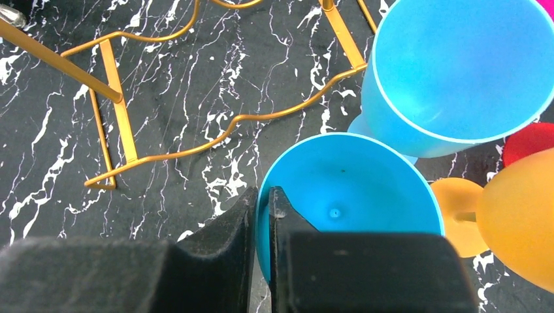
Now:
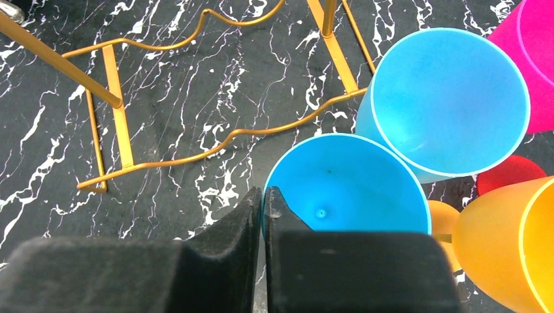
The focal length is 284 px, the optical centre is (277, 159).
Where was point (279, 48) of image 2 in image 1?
[279, 29]
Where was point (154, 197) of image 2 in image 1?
[162, 191]
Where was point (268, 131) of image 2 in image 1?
[273, 115]
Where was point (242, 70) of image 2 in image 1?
[242, 54]
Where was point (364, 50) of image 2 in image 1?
[370, 22]
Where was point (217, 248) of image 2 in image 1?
on the gripper
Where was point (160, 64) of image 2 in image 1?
[160, 56]
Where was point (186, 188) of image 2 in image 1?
[193, 180]
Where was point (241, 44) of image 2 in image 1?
[240, 28]
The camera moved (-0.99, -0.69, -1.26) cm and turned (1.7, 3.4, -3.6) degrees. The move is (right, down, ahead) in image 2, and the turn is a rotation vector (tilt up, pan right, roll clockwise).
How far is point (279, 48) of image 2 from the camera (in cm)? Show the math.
In image 1: (279, 29)
Lens distortion: small
With the camera's turn undone = (279, 29) rotated by (-1.7, -3.4, 3.6) degrees = (270, 39)
Disparity in x = 270 - 279 = -9 px, too small to triangulate
Depth ≈ 34.7 cm
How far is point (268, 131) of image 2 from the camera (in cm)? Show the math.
In image 1: (273, 115)
Lens distortion: small
With the camera's turn undone = (273, 115) rotated by (-1.7, -3.4, 3.6) degrees = (259, 123)
Disparity in x = 259 - 268 = -9 px, too small to triangulate
Depth ≈ 30.6 cm
